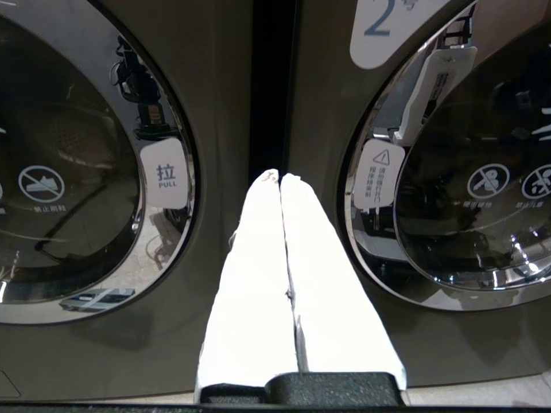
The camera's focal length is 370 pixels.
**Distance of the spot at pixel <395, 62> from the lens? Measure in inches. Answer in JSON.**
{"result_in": 15.8}

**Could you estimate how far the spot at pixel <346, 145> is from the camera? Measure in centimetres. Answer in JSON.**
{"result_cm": 45.7}

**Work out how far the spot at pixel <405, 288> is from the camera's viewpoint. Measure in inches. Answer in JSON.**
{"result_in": 24.0}

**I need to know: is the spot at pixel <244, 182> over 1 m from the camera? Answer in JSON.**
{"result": false}

